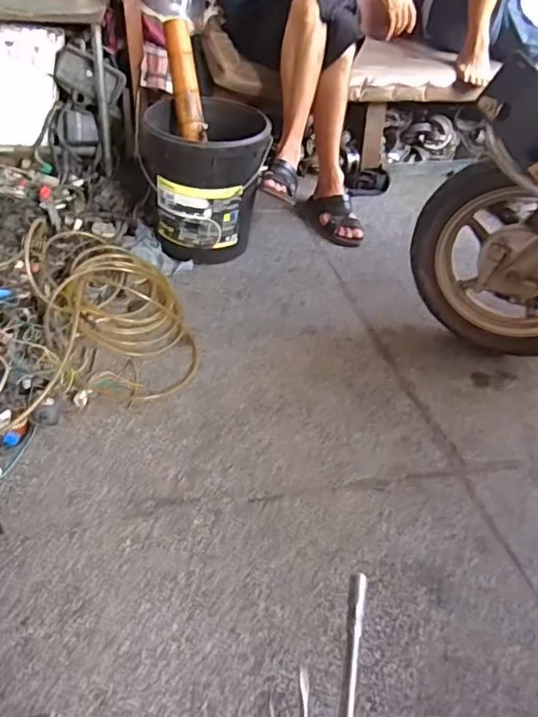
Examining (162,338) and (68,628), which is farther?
(162,338)

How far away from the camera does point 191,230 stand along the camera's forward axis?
1433 millimetres

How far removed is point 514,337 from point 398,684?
775mm

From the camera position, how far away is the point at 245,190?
1.435m

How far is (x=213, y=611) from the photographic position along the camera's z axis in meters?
0.880

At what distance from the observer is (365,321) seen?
1.418m

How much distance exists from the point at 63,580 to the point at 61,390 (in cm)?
37.0

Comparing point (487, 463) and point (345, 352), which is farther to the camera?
point (345, 352)

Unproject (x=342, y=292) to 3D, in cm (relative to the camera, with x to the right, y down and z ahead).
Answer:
(18.8, -17.4, 150.2)

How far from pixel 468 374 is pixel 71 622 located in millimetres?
921

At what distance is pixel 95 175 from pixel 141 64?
13.07 inches

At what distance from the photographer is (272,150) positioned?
63.67 inches

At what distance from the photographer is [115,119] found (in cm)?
156.8

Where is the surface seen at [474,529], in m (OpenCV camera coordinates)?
(0.347, 0.285, 1.032)

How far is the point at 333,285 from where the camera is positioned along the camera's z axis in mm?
1523

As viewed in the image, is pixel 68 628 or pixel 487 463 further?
pixel 487 463

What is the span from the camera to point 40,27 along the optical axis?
143.0 centimetres

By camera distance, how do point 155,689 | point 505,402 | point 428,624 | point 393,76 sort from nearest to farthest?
1. point 155,689
2. point 428,624
3. point 505,402
4. point 393,76

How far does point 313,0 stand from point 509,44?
0.933 meters

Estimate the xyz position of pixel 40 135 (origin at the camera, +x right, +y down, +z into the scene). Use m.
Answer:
(-0.644, -0.630, 1.564)

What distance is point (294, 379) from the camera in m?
1.235

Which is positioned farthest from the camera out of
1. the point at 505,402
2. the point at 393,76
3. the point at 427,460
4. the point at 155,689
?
the point at 393,76

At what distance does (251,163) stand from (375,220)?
0.580 metres
